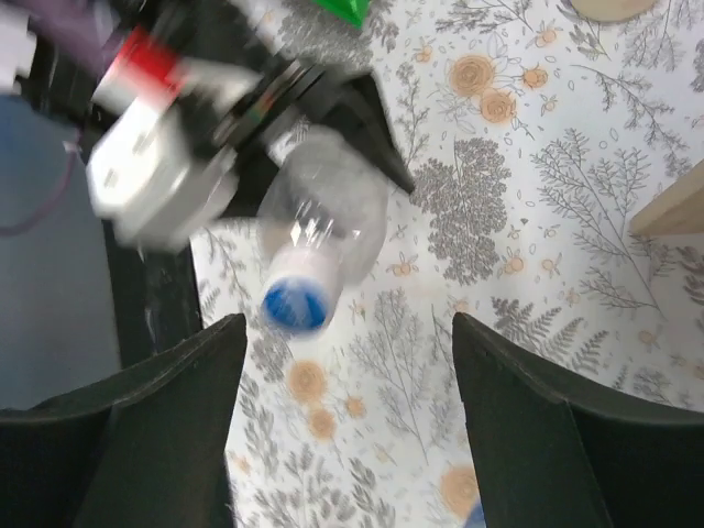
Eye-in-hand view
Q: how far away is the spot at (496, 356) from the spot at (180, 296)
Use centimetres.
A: 44.6
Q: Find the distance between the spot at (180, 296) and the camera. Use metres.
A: 0.487
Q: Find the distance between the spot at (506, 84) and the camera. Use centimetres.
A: 38.3
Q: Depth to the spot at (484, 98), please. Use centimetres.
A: 38.8
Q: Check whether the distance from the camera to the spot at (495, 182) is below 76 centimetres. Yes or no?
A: Yes.
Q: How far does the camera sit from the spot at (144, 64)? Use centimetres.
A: 12.3
